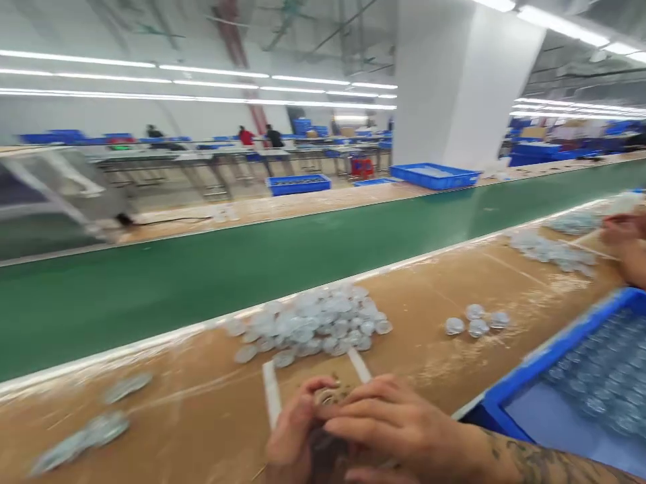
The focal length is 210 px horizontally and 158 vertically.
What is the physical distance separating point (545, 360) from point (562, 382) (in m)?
0.10

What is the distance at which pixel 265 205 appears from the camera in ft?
4.70

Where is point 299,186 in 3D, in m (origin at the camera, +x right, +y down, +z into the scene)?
(-0.218, -0.770, 2.350)

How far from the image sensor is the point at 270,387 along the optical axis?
0.40 m

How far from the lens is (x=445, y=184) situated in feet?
4.17

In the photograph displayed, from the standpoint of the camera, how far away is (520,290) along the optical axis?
47.2 centimetres

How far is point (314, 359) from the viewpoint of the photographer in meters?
0.42

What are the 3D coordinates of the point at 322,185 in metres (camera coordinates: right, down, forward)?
(0.017, -0.758, 2.213)

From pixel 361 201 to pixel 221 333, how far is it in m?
0.99

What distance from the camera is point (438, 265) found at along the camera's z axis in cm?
58.5

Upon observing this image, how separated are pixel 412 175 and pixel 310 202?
0.80 metres

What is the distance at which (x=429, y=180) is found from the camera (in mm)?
1318

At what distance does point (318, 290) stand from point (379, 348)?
0.785 ft

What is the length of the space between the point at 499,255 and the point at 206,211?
4.398 feet

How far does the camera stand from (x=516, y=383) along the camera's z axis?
0.952 ft

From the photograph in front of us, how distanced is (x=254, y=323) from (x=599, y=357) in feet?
2.52

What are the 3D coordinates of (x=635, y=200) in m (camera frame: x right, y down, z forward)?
(1.459, -0.266, 0.658)

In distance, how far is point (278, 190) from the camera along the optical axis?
2393mm
